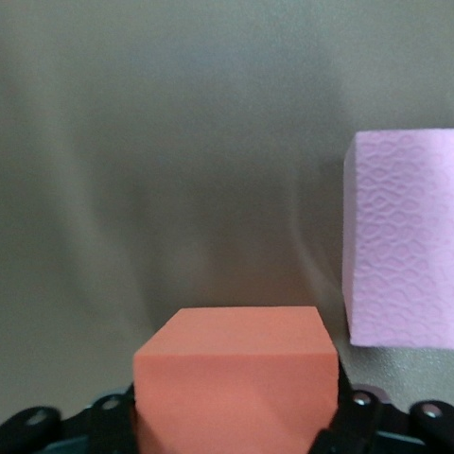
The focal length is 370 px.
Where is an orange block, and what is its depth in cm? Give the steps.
Pixel: (234, 380)
Opposite edges: (134, 380), (337, 380)
Size in pixels = 337 − 134 = 203 px
Physical size ≈ 6.0 cm
Depth = focal length × physical size ÷ size in pixels = 370 × 6.0 ÷ 203 = 10.9 cm
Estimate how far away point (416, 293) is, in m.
0.096
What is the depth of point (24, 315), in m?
0.176
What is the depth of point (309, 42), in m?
0.156
